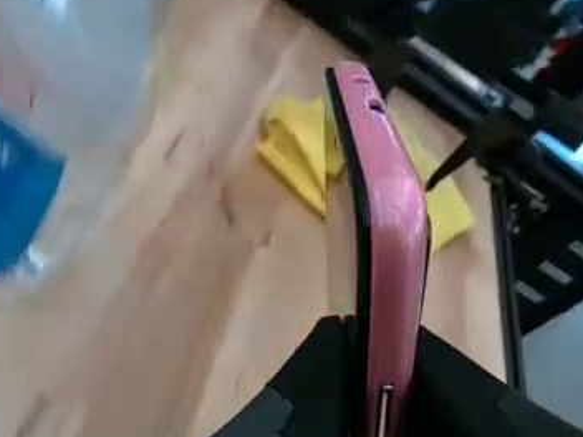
3D distance between point (494, 249) and point (507, 30)	22.2 cm.
point (494, 249) distance from viewpoint	44.4 cm.
camera range to point (262, 28)	46.0 cm.
